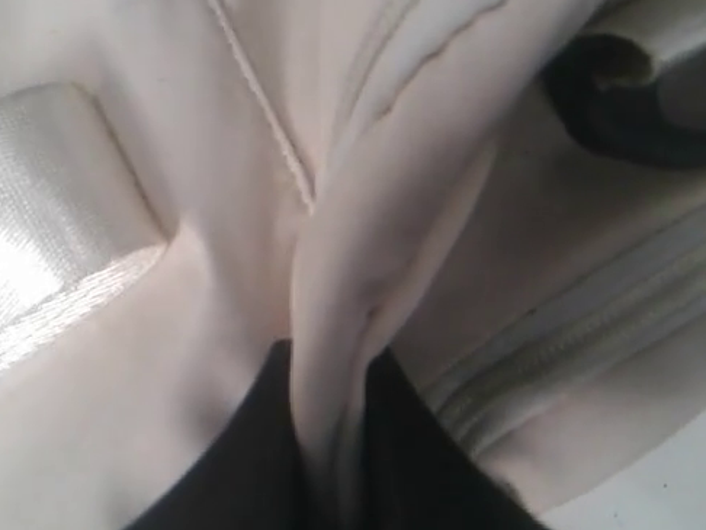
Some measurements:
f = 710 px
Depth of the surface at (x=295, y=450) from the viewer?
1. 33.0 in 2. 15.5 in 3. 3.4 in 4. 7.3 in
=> 3
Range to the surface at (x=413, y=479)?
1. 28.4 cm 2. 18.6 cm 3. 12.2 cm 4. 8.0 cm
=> 4
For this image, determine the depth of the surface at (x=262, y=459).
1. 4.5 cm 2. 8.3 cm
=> 2
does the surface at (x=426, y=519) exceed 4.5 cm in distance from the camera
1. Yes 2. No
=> 1
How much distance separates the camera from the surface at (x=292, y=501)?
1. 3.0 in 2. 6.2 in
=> 1
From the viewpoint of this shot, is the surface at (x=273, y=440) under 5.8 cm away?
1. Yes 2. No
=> 2
